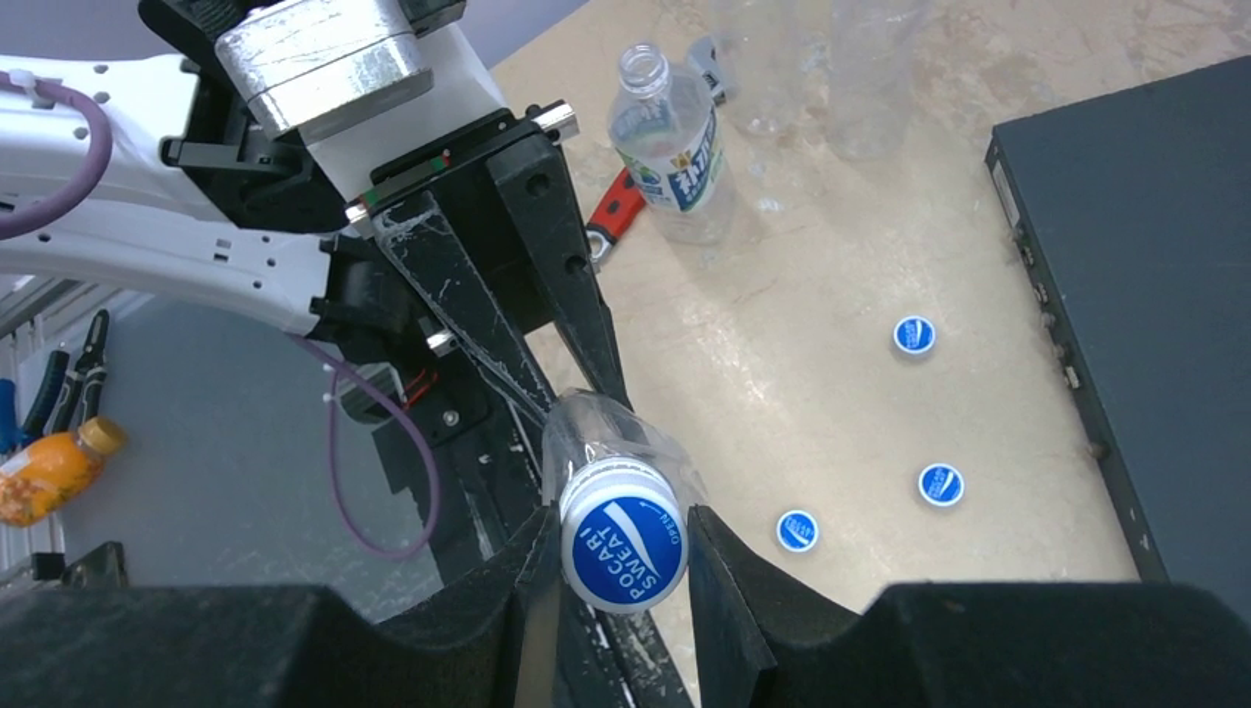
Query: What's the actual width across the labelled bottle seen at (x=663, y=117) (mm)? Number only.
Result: 70
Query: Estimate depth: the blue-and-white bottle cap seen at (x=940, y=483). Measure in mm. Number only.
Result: 438
